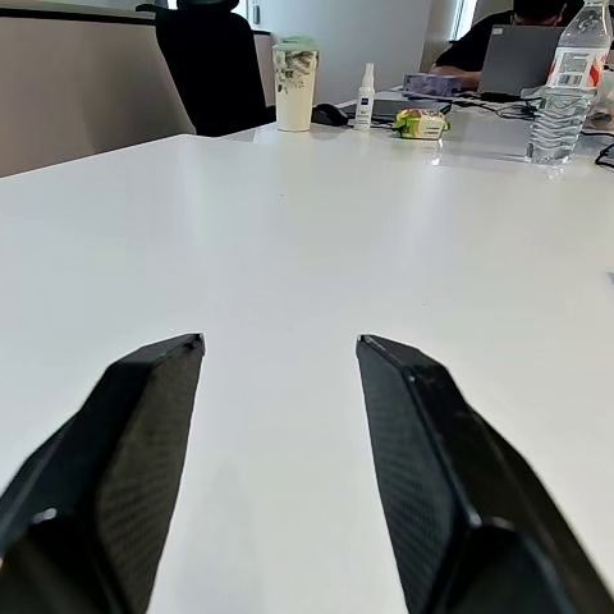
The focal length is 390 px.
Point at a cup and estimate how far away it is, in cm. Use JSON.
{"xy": [296, 83], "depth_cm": 72.1}
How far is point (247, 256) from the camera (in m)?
0.325
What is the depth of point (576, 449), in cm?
16.7
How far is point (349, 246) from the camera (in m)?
0.336
